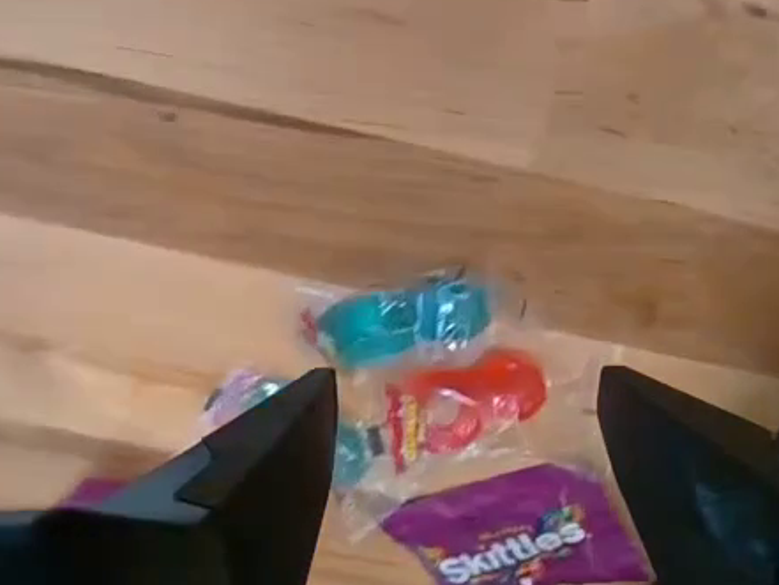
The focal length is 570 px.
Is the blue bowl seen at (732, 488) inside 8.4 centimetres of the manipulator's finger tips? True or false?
This image doesn't seem to have a blue bowl in it.
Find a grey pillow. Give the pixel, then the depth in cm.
I don't see a grey pillow.
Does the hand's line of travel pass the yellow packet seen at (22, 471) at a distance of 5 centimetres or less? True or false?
I don't see any yellow packet in this image.
